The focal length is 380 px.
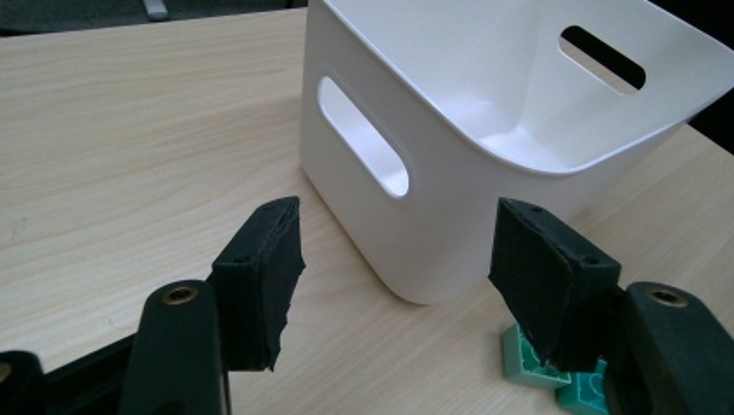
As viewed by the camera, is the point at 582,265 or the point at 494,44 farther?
the point at 494,44

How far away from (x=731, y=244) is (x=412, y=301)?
1.144 ft

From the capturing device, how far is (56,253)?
22.8cm

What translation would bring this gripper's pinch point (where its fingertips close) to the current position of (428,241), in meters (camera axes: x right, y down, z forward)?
(0.021, 0.011, 0.075)

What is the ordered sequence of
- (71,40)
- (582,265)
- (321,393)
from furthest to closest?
1. (71,40)
2. (321,393)
3. (582,265)

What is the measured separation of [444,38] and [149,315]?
12.65 inches

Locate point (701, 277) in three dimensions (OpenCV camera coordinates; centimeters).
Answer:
(29.7, 6.3, 32.8)

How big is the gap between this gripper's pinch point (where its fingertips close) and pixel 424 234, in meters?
0.076

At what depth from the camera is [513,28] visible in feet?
1.142

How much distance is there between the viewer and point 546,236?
0.079 m

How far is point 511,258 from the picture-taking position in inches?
3.61

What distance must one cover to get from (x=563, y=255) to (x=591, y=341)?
0.018 meters

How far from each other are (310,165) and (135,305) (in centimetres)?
14.1

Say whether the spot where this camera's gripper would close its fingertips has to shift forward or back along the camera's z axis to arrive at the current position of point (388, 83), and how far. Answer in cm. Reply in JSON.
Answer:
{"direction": "forward", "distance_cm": 4.9}

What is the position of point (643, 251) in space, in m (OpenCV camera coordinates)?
(0.249, 0.040, 0.333)

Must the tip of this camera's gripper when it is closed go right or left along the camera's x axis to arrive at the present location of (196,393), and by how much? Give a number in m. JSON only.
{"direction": "left", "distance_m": 0.032}

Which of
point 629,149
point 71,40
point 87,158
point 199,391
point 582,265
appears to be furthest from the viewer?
point 71,40

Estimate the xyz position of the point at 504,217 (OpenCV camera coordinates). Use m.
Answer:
(0.035, 0.003, 0.095)

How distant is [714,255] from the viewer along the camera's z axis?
1.145 feet

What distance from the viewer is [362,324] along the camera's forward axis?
0.785 ft

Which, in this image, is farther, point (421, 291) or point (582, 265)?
point (421, 291)

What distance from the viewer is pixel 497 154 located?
134 millimetres

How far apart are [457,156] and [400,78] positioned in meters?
0.040

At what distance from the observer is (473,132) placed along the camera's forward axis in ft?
1.249

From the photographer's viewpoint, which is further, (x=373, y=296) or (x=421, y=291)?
(x=373, y=296)

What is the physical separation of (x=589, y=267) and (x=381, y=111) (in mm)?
124

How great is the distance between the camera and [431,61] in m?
0.332
